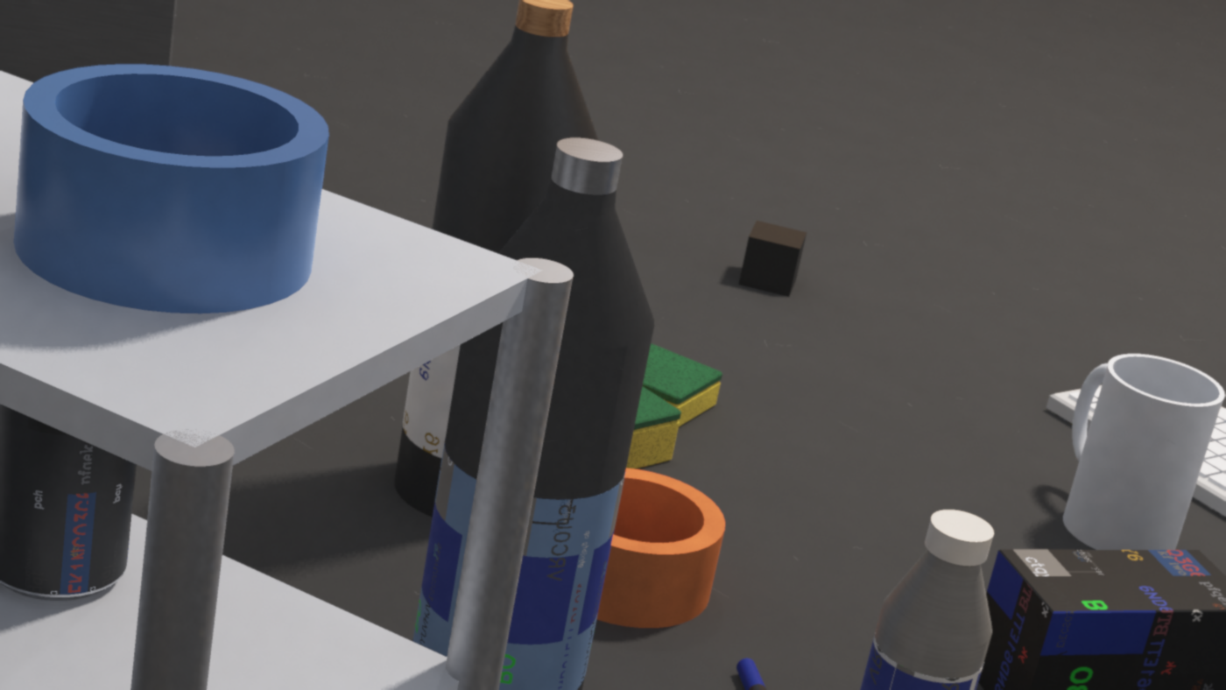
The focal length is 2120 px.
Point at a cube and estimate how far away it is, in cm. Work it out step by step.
Position in the image: (772, 258)
Opposite edges: (764, 291), (780, 226)
Apparent size = √((780 - 764)² + (291 - 226)²) = 67 px
Actual size ≈ 5.4 cm
Depth = focal length × actual size / apparent size = 2120 × 5.4 / 67 = 170.9 cm
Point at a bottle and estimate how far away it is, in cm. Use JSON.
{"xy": [571, 438], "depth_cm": 96.9}
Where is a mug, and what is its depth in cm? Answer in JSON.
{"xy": [1139, 452], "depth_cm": 134.8}
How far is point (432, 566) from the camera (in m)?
1.024
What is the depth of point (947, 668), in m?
1.002
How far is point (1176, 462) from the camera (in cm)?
134.9
